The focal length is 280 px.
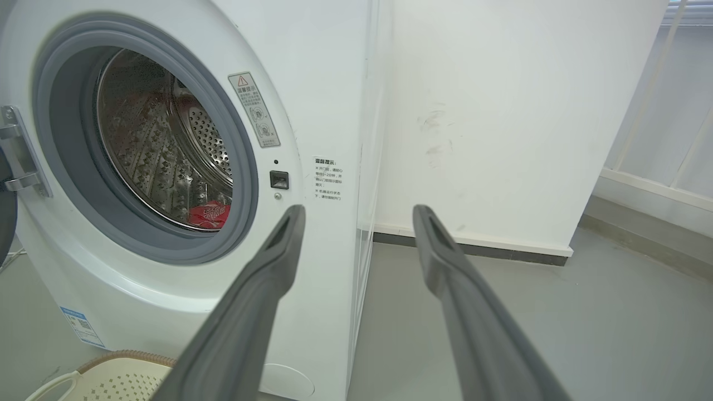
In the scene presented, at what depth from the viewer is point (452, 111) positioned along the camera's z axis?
2.721 feet

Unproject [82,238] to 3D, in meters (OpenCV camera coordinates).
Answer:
(-0.465, 0.070, 0.447)

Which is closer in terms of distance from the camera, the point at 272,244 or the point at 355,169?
the point at 272,244

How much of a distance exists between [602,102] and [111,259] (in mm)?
1222

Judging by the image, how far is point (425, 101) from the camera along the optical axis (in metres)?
0.830

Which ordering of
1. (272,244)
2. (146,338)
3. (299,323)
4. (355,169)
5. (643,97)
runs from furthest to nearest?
(643,97), (146,338), (299,323), (355,169), (272,244)

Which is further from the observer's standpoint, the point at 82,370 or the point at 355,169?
the point at 82,370

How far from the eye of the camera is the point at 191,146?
74.5 cm

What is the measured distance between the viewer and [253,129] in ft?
1.029

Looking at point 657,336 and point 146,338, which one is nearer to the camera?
point 146,338

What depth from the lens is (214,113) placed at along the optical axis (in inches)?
12.14

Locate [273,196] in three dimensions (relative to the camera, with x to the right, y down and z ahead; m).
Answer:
(-0.104, -0.001, 0.349)

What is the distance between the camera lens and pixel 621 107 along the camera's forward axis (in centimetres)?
74.7

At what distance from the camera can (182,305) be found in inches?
17.91

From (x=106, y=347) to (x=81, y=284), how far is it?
20.0 centimetres

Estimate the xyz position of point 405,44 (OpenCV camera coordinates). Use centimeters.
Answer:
(14.2, -43.4, 77.3)

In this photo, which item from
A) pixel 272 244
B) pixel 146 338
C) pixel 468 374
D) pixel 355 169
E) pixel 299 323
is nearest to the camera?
pixel 468 374

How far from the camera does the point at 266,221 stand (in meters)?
0.368

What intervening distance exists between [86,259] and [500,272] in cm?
108.2

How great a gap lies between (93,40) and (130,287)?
387 mm

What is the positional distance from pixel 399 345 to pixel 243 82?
65.9 centimetres

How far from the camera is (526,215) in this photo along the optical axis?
91.9 cm

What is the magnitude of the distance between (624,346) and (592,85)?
70.6cm
